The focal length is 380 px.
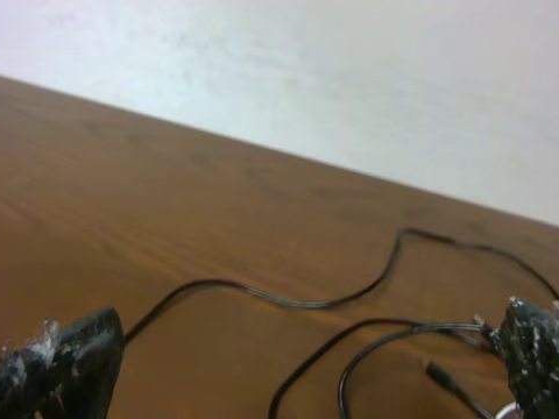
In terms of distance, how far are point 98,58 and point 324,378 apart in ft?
2.159

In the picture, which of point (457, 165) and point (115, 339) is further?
point (457, 165)

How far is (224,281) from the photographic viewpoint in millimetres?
359

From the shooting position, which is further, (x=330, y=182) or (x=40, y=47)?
(x=40, y=47)

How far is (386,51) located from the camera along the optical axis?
50.8 cm

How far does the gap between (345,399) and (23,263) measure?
300 mm

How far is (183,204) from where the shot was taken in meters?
0.465

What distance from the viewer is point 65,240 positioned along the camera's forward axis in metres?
0.383

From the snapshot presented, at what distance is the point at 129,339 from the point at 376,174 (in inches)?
16.71

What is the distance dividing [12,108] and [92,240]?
1.394 ft

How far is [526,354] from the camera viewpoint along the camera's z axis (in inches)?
3.17

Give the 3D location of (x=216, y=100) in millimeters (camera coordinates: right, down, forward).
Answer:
(-103, -180, 630)

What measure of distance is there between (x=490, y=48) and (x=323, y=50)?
22.1 centimetres

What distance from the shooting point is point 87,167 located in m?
0.516

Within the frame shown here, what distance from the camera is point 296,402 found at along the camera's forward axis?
264 millimetres

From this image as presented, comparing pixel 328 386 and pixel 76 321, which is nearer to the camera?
pixel 328 386

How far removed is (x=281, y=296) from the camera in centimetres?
35.1

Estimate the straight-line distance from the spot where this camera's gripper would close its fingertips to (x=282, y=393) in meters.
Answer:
0.197

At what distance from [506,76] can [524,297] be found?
11.12 inches

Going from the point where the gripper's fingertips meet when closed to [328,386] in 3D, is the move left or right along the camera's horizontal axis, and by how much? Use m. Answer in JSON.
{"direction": "right", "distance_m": 0.031}

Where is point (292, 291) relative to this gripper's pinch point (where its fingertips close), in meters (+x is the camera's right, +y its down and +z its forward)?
(0.008, 0.043, 0.264)

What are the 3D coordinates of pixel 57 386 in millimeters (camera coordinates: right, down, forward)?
(-42, 33, 73)

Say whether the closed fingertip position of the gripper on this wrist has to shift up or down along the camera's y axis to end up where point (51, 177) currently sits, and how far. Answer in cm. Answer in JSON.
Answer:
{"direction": "up", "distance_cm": 7.4}

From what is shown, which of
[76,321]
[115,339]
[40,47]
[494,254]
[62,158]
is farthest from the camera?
[40,47]

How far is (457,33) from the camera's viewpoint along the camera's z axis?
0.469 metres

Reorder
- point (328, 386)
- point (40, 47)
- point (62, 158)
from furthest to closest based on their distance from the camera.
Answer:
point (40, 47) → point (62, 158) → point (328, 386)

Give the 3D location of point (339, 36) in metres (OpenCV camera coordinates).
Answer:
(0.084, -0.241, 0.520)
